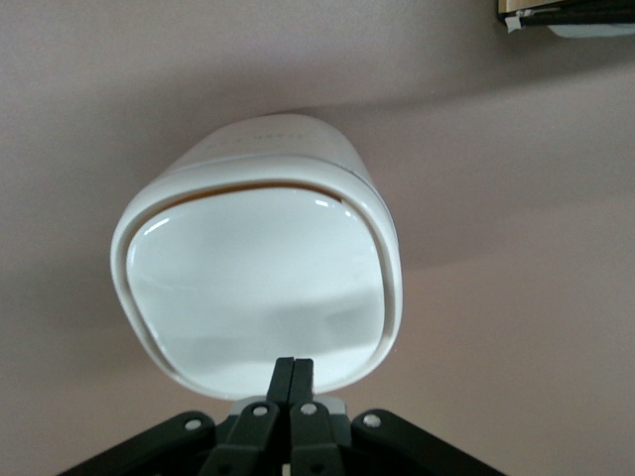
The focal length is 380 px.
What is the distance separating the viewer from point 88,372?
0.37 m

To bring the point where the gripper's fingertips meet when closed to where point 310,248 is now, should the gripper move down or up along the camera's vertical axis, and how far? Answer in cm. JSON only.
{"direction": "up", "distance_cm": 4.9}

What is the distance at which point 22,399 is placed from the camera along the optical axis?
0.38 metres

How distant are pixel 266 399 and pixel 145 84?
0.742 feet

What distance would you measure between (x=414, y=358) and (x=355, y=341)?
21.8cm

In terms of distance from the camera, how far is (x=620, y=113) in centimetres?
27.1

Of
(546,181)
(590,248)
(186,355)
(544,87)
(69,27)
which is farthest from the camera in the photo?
(590,248)

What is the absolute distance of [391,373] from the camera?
1.250ft

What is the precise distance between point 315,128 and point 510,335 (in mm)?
276

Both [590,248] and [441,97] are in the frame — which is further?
[590,248]

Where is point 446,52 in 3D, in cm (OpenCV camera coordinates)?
(8.2, -12.2, 24.8)

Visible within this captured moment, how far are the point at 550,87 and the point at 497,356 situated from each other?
249 mm

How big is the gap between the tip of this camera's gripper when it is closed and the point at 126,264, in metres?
0.08

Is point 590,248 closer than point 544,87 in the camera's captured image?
No

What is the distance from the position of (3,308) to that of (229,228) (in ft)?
1.02

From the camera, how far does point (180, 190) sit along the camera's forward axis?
0.14m

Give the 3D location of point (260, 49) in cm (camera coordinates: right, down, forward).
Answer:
(-3.9, -12.2, 24.4)

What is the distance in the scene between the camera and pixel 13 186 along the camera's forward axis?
11.06 inches

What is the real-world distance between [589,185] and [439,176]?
0.12m

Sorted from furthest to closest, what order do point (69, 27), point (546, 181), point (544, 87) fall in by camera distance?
point (546, 181), point (544, 87), point (69, 27)

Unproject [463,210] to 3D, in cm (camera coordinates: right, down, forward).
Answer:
(11.2, -2.2, 30.2)

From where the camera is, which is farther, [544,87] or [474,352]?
[474,352]

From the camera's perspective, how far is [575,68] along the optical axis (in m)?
0.26

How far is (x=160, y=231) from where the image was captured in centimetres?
15.0

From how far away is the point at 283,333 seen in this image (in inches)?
6.95

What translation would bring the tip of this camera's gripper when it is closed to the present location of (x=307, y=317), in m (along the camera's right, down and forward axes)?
(0.003, -0.018, 0.017)

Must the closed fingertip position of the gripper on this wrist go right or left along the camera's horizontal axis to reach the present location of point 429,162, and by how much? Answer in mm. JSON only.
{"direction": "right", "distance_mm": 89}
